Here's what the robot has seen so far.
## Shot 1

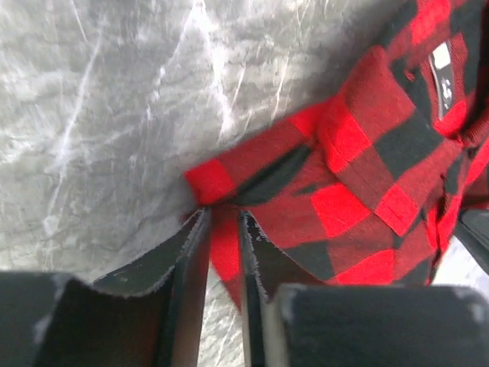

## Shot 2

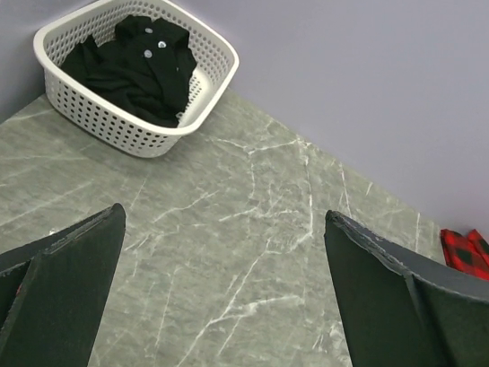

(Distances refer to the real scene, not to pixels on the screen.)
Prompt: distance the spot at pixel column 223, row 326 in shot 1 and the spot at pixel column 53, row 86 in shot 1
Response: 15.1 cm

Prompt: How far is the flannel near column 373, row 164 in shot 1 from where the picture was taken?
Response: 16.7 cm

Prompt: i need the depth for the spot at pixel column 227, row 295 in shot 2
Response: 45.3 cm

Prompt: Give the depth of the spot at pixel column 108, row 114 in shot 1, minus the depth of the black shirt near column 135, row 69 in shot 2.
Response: -39.0 cm

